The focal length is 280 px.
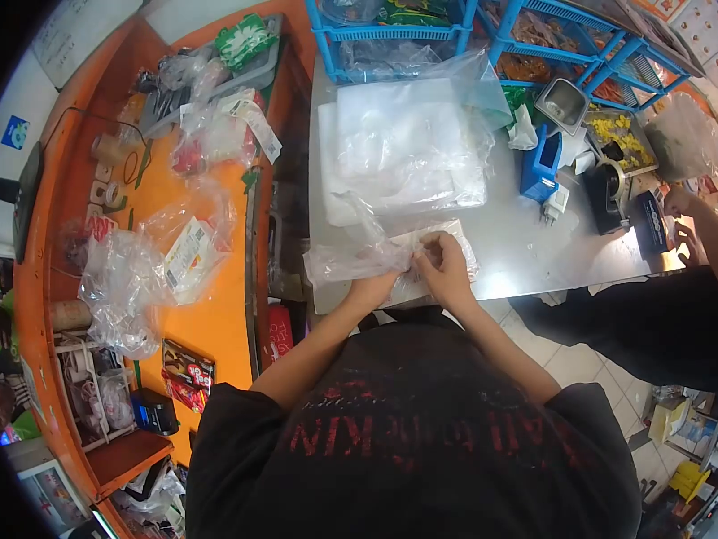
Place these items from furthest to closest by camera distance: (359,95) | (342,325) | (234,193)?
1. (234,193)
2. (359,95)
3. (342,325)

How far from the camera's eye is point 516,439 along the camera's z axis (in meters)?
0.157

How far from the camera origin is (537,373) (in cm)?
28.9

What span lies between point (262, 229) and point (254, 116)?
26.0 cm

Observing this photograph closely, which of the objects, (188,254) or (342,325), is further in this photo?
(188,254)

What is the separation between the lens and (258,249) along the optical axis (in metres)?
0.581

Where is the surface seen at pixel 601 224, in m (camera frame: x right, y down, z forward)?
(0.535, -0.103, 0.431)

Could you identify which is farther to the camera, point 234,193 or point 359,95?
point 234,193

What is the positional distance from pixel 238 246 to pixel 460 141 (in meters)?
0.495

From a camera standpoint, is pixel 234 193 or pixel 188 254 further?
pixel 234 193

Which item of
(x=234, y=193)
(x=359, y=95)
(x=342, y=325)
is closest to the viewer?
(x=342, y=325)

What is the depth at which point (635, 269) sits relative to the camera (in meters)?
0.417

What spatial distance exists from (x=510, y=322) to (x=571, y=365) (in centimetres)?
43.5

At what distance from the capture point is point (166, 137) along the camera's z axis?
0.603m

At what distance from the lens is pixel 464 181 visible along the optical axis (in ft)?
1.567

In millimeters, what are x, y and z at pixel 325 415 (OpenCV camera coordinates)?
(-30, 118, 202)

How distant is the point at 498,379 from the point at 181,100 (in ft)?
3.161

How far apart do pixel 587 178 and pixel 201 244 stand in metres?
0.855

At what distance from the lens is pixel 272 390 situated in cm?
32.0

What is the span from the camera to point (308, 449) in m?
0.172

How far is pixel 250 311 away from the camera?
0.547 m

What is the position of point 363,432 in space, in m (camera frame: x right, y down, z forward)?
(0.001, 0.123, 0.184)

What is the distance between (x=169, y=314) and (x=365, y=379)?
0.565m
